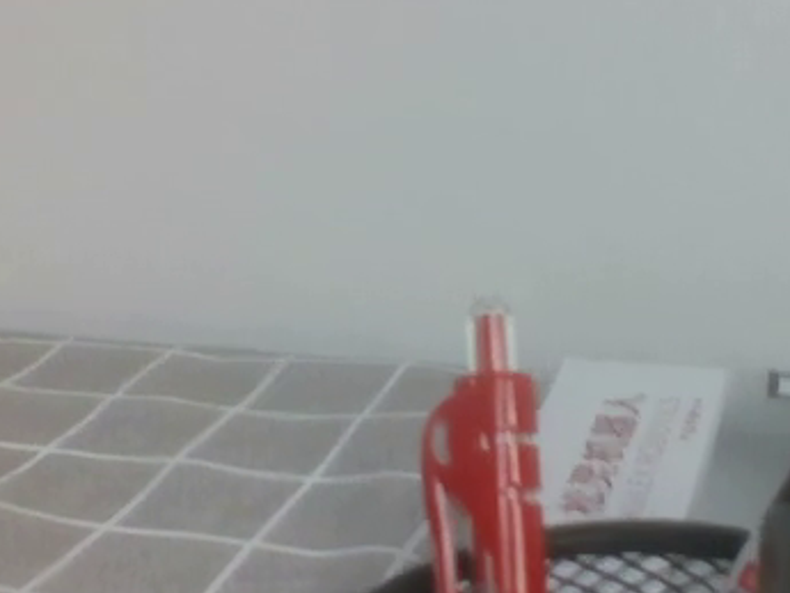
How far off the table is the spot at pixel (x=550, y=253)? Measured up from the table, the spot at pixel (x=550, y=253) is at 2.5 cm.
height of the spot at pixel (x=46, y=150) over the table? Measured up from the table, the spot at pixel (x=46, y=150) is at 6.4 cm.
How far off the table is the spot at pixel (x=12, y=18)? Measured up from the table, the spot at pixel (x=12, y=18) is at 11.5 cm.
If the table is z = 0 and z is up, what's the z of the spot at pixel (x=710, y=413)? The spot at pixel (x=710, y=413) is 0.0 cm above the table.
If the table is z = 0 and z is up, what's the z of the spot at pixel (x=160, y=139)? Measured up from the table, the spot at pixel (x=160, y=139) is at 6.8 cm.
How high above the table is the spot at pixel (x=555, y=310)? Measured up from the table, the spot at pixel (x=555, y=310) is at 0.0 cm.
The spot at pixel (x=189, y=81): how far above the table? Relative to the table, the height of the spot at pixel (x=189, y=81) is 8.9 cm.
